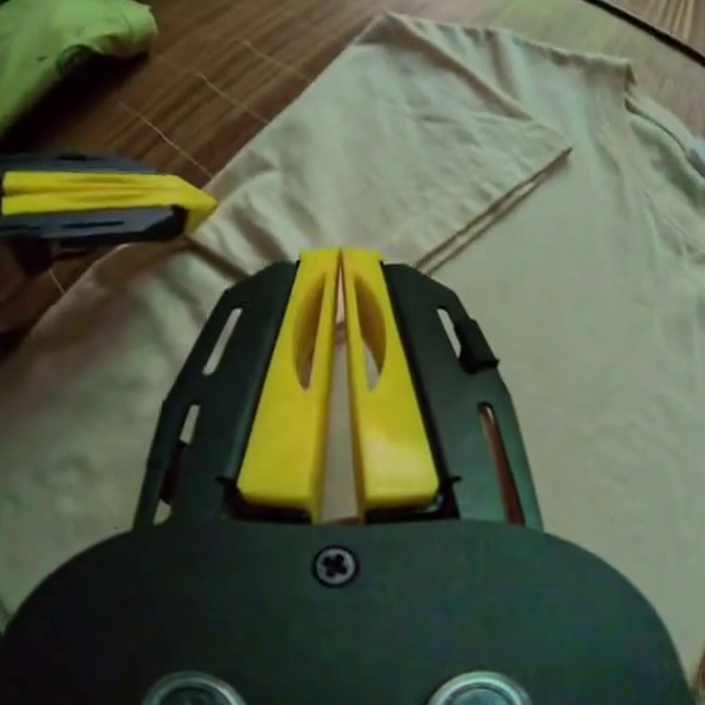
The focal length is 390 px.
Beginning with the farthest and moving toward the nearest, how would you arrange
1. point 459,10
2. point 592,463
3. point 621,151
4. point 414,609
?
1. point 459,10
2. point 621,151
3. point 592,463
4. point 414,609

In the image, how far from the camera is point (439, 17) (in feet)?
0.798

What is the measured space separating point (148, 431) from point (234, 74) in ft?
0.866

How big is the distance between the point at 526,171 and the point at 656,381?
0.142 meters

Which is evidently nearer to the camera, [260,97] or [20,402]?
[20,402]

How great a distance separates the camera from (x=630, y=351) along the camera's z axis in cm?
17.6

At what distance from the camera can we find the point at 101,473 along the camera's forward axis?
0.593ft

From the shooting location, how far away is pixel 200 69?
249 mm

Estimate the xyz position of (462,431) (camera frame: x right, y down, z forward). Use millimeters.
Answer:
(21, 15, 72)

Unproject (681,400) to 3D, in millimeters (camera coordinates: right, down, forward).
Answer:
(176, 35, 168)

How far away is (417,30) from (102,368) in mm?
315

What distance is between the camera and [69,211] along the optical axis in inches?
5.27

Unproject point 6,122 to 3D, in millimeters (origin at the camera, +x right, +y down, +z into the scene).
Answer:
(-297, -176, 208)

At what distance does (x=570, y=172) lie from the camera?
0.658 ft

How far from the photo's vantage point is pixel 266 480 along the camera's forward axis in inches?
2.61

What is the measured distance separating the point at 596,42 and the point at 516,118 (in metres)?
0.155

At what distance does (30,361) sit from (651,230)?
0.393m

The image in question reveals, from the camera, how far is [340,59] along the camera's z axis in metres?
0.226

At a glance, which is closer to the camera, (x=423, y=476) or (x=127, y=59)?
(x=423, y=476)

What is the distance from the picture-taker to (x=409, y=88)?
218 millimetres

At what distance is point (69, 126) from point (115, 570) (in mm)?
367

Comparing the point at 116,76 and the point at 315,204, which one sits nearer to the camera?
the point at 315,204

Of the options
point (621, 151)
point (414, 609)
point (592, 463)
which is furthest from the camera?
point (621, 151)
